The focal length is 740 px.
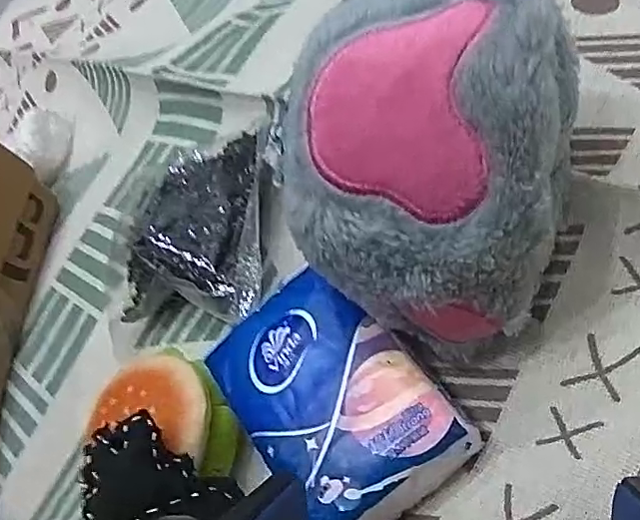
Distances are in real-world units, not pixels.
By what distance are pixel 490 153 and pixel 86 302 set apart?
8.47 inches

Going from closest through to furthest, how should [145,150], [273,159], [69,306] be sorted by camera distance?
[273,159]
[69,306]
[145,150]

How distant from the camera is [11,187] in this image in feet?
1.138

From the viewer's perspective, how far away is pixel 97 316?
30.5 cm

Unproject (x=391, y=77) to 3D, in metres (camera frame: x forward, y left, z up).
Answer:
(0.164, -0.015, 0.041)

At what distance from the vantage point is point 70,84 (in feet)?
1.392

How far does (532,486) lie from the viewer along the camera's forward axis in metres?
0.173

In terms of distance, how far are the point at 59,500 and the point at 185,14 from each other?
27.9cm

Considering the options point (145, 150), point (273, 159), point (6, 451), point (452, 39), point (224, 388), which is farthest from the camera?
point (145, 150)

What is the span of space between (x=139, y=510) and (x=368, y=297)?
8.5 cm

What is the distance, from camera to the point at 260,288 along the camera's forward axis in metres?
0.250

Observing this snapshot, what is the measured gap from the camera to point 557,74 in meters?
0.157

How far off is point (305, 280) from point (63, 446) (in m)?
0.132

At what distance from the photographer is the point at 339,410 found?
194mm

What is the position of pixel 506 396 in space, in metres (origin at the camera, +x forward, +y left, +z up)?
(0.192, -0.049, -0.036)

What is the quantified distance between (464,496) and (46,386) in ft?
0.643

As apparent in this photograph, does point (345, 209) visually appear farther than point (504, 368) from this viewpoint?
No

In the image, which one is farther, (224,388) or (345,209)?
(224,388)

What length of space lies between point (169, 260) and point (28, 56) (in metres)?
0.313

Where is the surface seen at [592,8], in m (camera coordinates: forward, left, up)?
(0.244, -0.094, 0.092)

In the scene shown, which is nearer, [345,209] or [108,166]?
[345,209]

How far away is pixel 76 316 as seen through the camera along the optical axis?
0.315m

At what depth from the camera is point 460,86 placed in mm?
158
